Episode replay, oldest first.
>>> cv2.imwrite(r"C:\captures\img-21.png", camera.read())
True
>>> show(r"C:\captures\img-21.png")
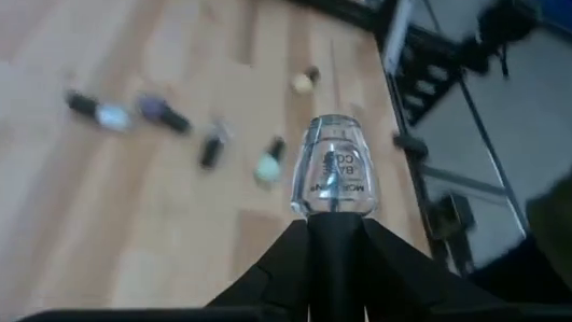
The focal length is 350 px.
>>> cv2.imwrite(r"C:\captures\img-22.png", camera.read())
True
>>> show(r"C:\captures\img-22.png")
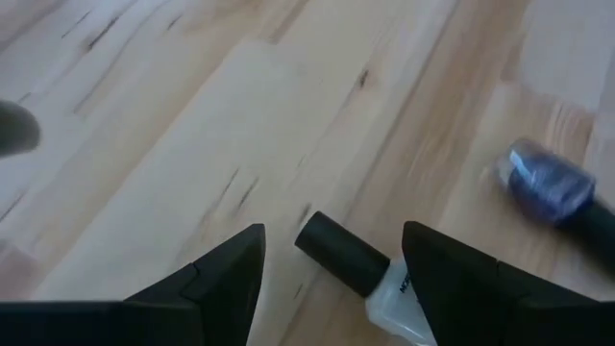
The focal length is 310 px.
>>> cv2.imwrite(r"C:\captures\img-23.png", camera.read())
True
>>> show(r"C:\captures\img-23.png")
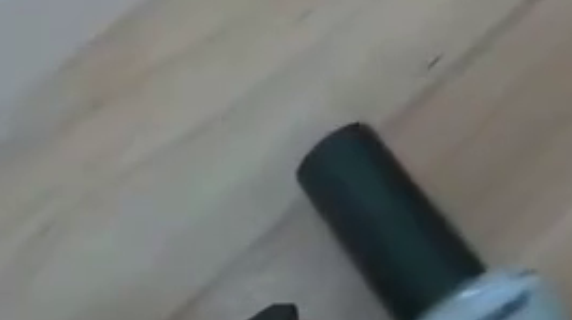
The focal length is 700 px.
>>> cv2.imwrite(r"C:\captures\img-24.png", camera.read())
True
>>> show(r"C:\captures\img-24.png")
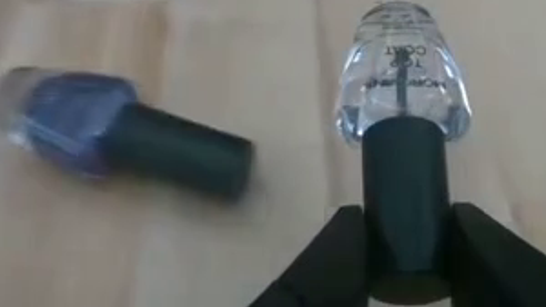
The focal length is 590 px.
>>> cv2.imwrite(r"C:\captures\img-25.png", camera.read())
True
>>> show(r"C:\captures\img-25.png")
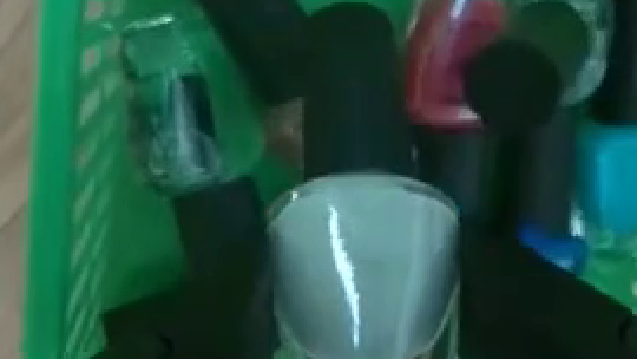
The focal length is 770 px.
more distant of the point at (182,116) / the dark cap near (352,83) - the point at (182,116)
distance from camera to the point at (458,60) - 15.1 cm
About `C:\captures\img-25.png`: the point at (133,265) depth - 15.8 cm
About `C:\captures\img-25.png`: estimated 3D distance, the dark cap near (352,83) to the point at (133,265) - 7.1 cm
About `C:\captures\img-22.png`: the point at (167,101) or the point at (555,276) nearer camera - the point at (555,276)
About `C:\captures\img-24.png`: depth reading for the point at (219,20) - 17.9 cm
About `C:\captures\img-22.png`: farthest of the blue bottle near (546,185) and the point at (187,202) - the point at (187,202)
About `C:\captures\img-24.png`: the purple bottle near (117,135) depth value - 14.3 cm
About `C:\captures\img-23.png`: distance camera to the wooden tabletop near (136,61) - 14.2 cm
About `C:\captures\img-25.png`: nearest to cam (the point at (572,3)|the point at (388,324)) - the point at (388,324)
